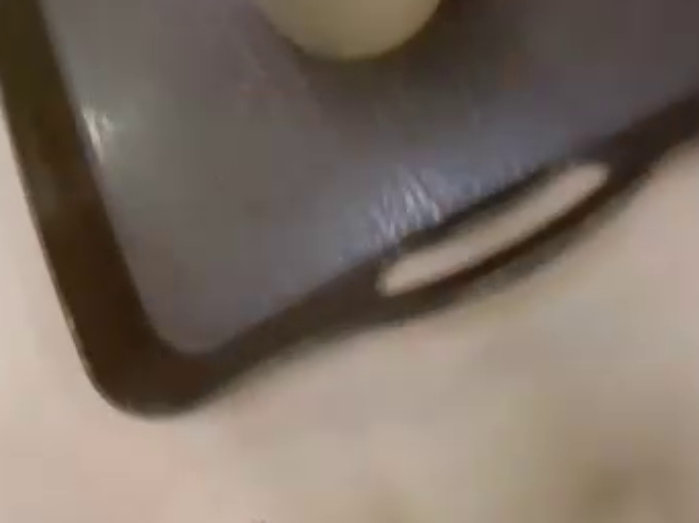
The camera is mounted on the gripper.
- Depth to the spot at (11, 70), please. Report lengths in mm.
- 284 mm
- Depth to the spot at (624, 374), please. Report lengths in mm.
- 221 mm
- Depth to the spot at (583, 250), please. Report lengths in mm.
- 229 mm
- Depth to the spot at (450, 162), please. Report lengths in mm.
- 240 mm
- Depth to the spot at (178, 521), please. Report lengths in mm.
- 256 mm
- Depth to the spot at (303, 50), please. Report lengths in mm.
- 257 mm
